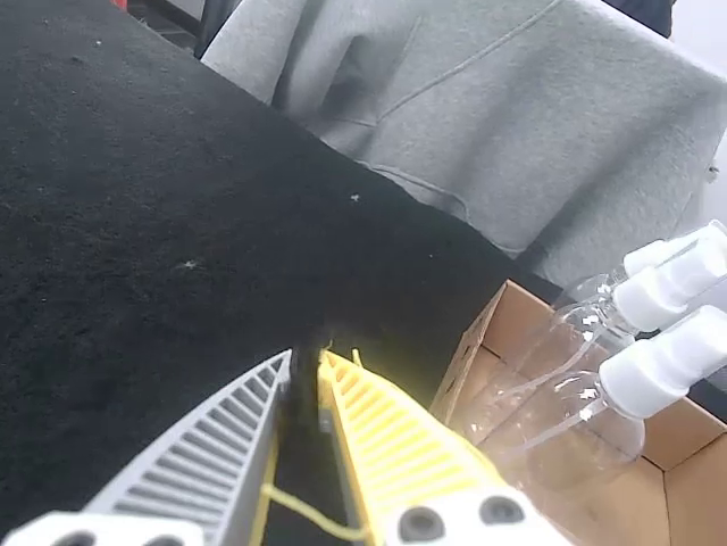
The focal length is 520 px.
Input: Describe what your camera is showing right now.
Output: A gripper with one grey and one yellow ribbed finger is over a black surface, with clear white-topped bottles in a cardboard box to the right and grey fabric behind.
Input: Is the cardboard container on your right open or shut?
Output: Open
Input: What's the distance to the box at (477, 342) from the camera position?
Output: 26.0 cm.
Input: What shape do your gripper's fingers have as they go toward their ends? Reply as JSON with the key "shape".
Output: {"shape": "tapered to a point"}
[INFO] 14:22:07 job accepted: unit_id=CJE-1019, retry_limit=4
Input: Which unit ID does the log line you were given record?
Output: The log line records the unit ID CJE-1019.
